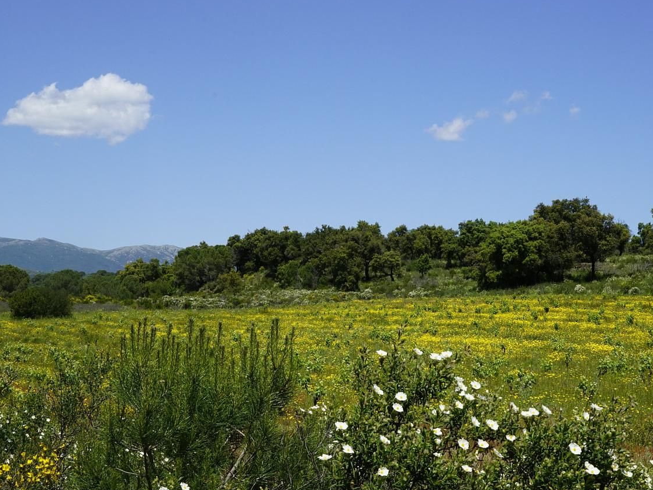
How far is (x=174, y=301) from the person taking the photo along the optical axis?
6032 centimetres

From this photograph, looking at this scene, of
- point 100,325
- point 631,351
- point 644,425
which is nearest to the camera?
point 644,425

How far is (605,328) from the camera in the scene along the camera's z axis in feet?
88.4

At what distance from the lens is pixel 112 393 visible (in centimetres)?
574

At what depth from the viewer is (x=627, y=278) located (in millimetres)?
57331

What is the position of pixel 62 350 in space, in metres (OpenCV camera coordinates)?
(-9.91, 3.98, 23.26)

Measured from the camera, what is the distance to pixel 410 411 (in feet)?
15.5

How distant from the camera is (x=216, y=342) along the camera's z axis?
21.7 ft

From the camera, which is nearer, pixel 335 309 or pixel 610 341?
pixel 610 341

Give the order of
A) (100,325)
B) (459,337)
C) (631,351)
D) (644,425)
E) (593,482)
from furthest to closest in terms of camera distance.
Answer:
(100,325), (459,337), (631,351), (644,425), (593,482)

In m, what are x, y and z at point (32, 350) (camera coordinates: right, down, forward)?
(-11.36, 4.09, 23.95)

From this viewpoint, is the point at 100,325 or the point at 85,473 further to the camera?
the point at 100,325

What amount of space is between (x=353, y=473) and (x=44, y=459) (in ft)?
10.3

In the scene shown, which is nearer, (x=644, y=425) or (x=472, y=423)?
(x=472, y=423)

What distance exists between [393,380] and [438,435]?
786mm

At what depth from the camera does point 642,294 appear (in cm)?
4687

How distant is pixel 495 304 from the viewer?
41367 millimetres

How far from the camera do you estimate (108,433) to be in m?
5.21

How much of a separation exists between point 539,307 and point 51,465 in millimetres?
35849

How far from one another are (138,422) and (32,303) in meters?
37.5

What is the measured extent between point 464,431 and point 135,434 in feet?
8.79

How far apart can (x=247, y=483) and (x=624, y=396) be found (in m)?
11.5

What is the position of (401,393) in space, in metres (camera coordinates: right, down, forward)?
(0.60, 1.18, 4.77)
